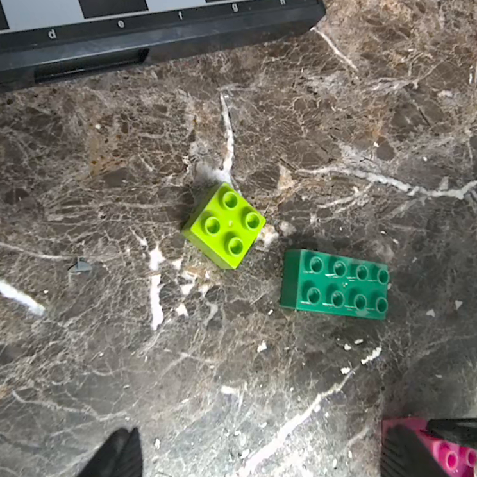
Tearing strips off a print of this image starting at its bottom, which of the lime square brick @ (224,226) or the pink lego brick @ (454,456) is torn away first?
The pink lego brick
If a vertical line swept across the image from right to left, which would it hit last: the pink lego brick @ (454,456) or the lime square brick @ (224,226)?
The lime square brick
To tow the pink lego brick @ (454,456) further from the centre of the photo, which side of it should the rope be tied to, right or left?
Right
